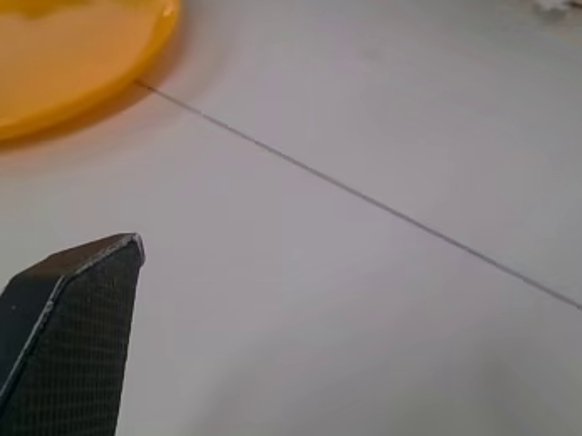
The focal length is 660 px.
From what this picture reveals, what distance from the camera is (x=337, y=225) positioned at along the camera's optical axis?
0.847 ft

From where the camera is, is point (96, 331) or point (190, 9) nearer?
point (96, 331)

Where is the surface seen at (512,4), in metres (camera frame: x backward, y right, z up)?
(-0.396, 0.132, 0.128)

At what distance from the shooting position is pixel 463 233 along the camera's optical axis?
0.251m

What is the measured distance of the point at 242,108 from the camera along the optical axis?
32.5 cm

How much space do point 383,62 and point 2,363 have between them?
1.038 feet

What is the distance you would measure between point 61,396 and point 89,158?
0.793 ft

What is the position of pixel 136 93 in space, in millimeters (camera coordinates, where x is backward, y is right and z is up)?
(-337, -79, 64)

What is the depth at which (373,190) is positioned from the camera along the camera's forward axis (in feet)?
0.898

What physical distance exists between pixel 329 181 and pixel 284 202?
0.022 meters

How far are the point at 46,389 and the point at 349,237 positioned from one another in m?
0.192

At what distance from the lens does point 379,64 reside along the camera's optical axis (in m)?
0.353

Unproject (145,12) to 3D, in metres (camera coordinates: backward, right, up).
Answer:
(-0.378, -0.084, 0.118)

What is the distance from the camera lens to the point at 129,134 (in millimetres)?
311

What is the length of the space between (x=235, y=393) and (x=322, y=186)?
0.358 ft

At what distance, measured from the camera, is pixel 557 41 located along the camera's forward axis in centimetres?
36.4

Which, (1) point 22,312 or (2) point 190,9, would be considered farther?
(2) point 190,9

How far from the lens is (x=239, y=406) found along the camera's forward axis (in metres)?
0.191

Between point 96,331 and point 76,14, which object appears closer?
point 96,331

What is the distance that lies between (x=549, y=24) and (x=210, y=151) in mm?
213

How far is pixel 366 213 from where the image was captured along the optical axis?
0.263 metres
